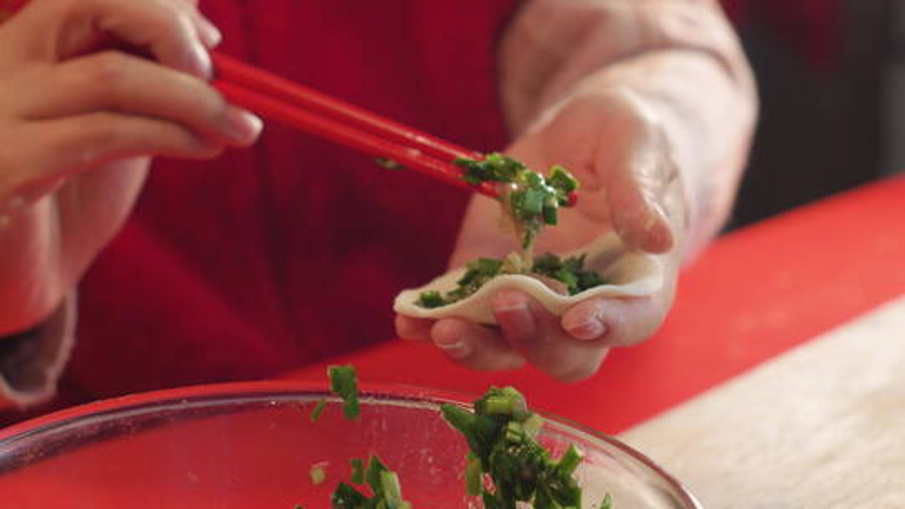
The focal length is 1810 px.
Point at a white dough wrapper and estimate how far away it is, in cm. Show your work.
Location: (597, 257)
Opposite edges: (393, 307), (661, 263)
Size in the image = √((661 − 393)² + (307 − 263)²) = 272 px
Physical size ≈ 9.3 cm
Depth = focal length × physical size ÷ size in the image = 1810 × 9.3 ÷ 272 = 61.9 cm
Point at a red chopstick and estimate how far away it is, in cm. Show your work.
Location: (341, 121)
Opposite edges: (217, 71), (495, 188)
Size in the image = √((495 − 217)² + (188 − 71)²) = 302 px
Physical size ≈ 10.2 cm
Depth = focal length × physical size ÷ size in the image = 1810 × 10.2 ÷ 302 = 61.1 cm
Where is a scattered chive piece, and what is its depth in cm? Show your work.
Location: (346, 389)
Opposite edges: (337, 365), (354, 417)
Size in the image = √((354 − 337)² + (417 − 365)²) = 55 px
Physical size ≈ 1.5 cm
Depth = focal length × physical size ÷ size in the image = 1810 × 1.5 ÷ 55 = 49.4 cm
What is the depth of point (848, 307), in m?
0.757
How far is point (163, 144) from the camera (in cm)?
62.7
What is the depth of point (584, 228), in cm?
69.6
